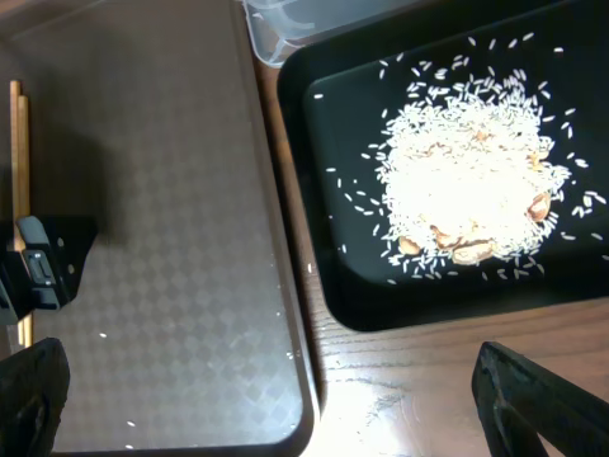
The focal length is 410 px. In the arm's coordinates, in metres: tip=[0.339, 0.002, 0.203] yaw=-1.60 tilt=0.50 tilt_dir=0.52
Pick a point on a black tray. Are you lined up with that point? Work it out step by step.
Black tray: at (608, 76)
Going straight down, the gripper lands at: (345, 273)
Offset right in the image ≈ 0.157 m
Offset up in the image ≈ 0.128 m
Image right, in the arm's axes = (cos(yaw), sin(yaw)) = (cos(-1.60), sin(-1.60)) = (-0.029, -1.000)
Image up, in the arm's axes = (-sin(yaw), cos(yaw)) = (1.000, -0.029)
Move = offset right · image right + offset up · image up = 0.157 · (-0.029, -1.000) + 0.128 · (1.000, -0.029) = (0.123, -0.161) m
Target = tip + move = (0.339, 0.002) + (0.123, -0.161) = (0.462, -0.159) m
Distance to move = √(0.123² + (-0.161)²) = 0.203 m
Lined up (within 0.02 m)? 0.203 ≥ 0.02, so no
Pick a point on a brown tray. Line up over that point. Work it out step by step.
Brown tray: at (132, 69)
Going straight down, the gripper lands at: (345, 273)
Offset right in the image ≈ -0.174 m
Offset up in the image ≈ 0.163 m
Image right, in the arm's axes = (cos(yaw), sin(yaw)) = (cos(-1.60), sin(-1.60)) = (-0.029, -1.000)
Image up, in the arm's axes = (-sin(yaw), cos(yaw)) = (1.000, -0.029)
Move = offset right · image right + offset up · image up = -0.174 · (-0.029, -1.000) + 0.163 · (1.000, -0.029) = (0.168, 0.169) m
Target = tip + move = (0.339, 0.002) + (0.168, 0.169) = (0.507, 0.171) m
Distance to move = √(0.168² + 0.169²) = 0.238 m
Lined up before moving (within 0.02 m)? 0.238 ≥ 0.02, so no
